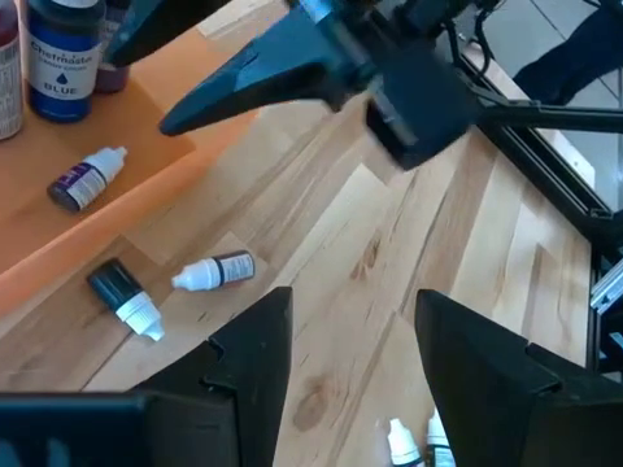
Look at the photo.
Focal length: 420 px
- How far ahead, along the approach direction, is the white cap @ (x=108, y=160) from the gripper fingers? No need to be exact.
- 14cm
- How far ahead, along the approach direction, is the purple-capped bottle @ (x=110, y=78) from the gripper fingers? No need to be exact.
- 18cm
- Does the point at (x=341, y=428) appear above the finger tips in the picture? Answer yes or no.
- no
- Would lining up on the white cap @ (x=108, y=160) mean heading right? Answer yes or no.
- no
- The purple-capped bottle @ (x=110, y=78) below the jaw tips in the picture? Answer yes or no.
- no
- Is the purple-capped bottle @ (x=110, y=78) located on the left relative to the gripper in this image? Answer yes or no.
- yes
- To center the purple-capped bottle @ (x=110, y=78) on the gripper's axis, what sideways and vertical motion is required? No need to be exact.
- left by 14cm and up by 6cm
